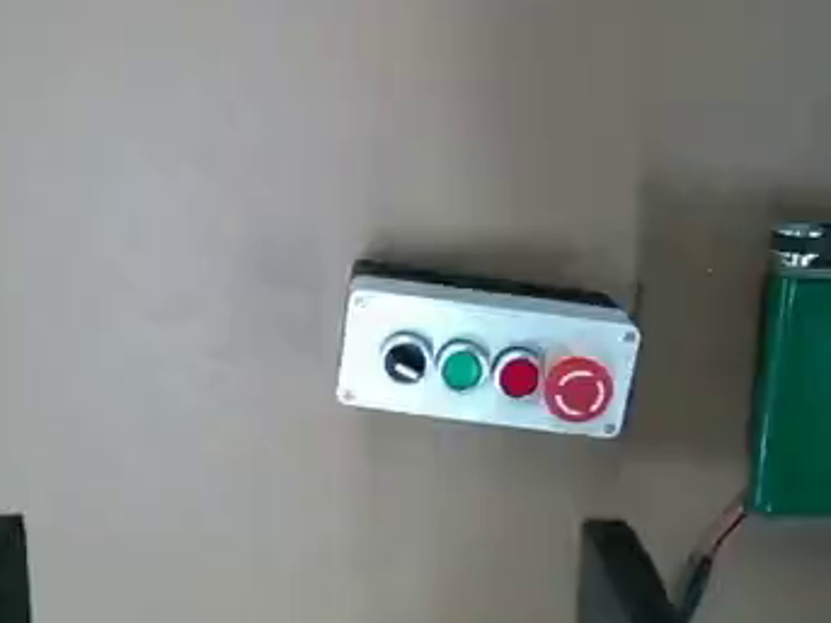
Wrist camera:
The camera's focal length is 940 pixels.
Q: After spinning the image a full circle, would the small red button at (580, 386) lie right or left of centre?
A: right
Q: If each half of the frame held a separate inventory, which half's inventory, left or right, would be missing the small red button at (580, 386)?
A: left
